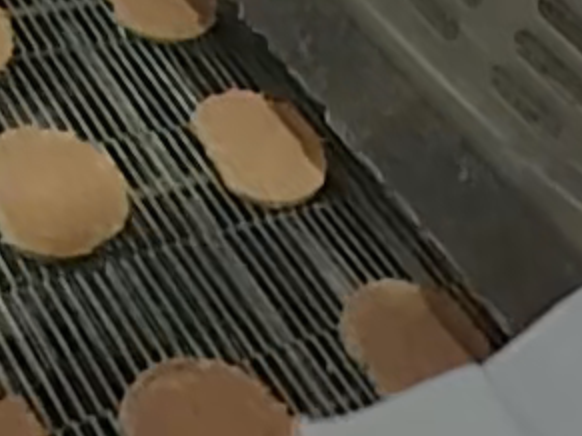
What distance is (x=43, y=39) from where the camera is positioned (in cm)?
57.3

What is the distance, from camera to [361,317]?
51.0cm

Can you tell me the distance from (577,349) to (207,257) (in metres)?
0.255

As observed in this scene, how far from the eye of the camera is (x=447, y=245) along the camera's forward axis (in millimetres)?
493

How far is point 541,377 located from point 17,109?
0.320 m

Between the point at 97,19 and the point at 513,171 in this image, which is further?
the point at 97,19

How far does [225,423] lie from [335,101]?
15.9 centimetres

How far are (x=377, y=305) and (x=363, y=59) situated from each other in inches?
4.25

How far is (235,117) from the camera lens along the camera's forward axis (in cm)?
57.4

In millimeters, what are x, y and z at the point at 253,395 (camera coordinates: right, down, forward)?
(-15, 69, 464)

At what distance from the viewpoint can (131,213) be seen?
1.656ft

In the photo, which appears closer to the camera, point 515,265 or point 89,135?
point 515,265

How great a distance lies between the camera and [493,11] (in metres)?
0.460

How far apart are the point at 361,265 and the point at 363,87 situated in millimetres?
85

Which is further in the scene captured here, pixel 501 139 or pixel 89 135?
pixel 89 135

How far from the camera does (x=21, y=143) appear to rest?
0.513 m

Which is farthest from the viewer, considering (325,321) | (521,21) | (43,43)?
(43,43)

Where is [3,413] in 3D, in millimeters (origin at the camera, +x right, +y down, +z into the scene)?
(-104, 70, 421)

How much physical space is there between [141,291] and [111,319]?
0.071 feet

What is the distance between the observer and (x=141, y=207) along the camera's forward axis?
1.716 feet

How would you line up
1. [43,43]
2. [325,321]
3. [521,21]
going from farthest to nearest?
[43,43], [325,321], [521,21]

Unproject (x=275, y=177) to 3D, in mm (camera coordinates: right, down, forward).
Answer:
(-8, -20, 557)

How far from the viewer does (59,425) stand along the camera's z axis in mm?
432
